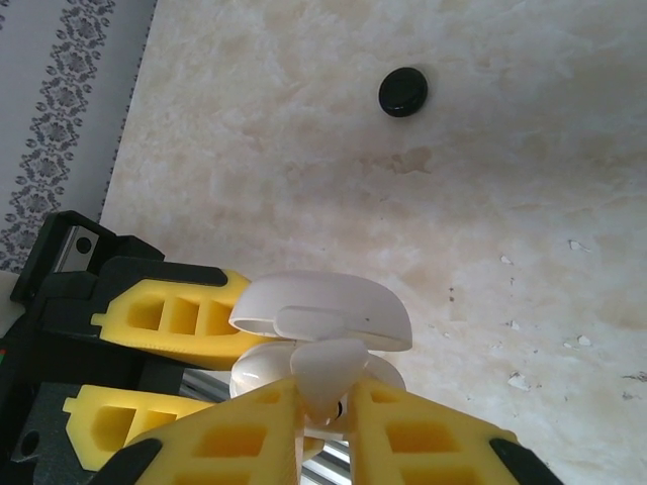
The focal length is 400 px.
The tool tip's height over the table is 11 in.
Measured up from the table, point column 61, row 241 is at 11 in.
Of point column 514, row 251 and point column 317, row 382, point column 317, row 382 is higher.
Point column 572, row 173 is 0 in above the table.
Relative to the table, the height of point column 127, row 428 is 11 in.
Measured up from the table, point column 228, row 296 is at 11 in.
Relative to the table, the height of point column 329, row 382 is 11 in.
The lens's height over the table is 14 in.
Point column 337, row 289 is 11 in above the table.
